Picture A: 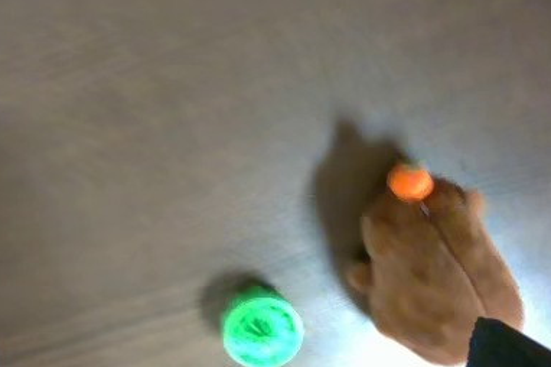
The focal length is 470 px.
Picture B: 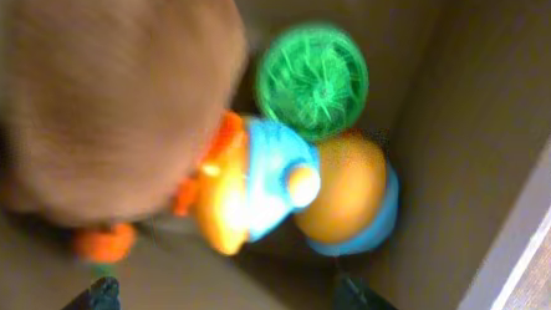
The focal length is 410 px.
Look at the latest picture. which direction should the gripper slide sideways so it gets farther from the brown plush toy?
Right
